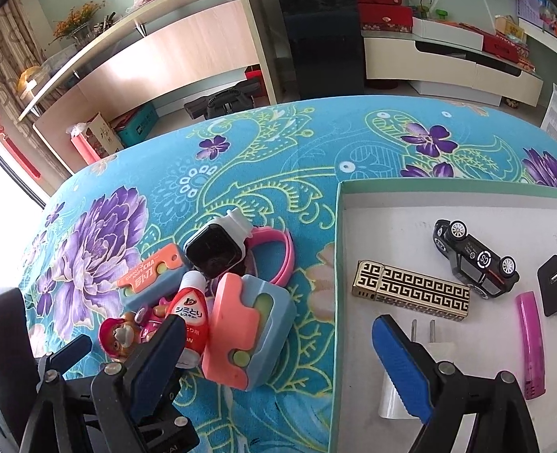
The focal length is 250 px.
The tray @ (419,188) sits 6.5in from the camera.
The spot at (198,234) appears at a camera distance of 6.1in.
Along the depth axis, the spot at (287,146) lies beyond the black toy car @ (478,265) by 5.2in.
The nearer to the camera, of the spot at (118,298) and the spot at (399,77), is the spot at (118,298).
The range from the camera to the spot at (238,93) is 34.4in.
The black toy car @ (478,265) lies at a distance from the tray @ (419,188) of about 2.9in.
